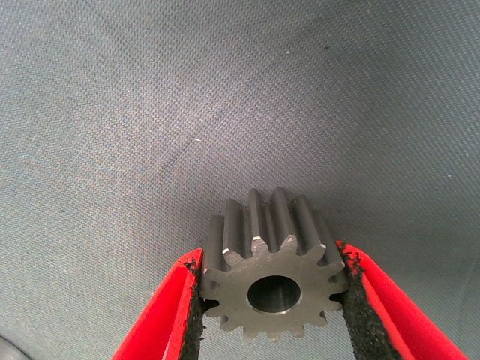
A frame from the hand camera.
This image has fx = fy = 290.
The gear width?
about 1.4 inches
